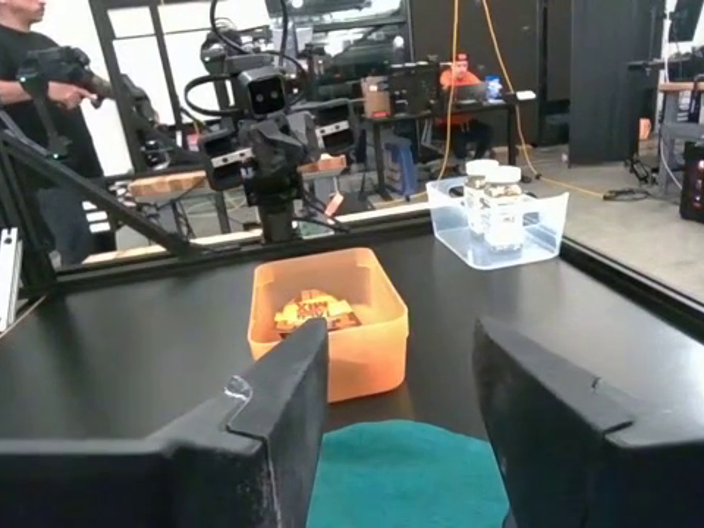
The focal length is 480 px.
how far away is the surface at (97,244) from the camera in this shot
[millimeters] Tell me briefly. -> The camera sees the surface at (97,244) at a depth of 1879 mm.
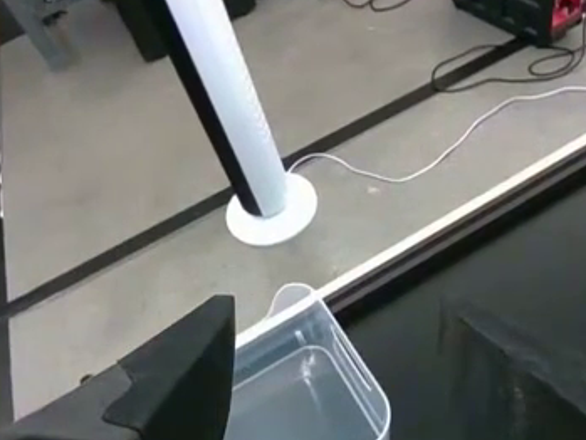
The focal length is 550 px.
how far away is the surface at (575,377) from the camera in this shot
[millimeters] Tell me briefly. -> The camera sees the surface at (575,377) at a depth of 70 mm.
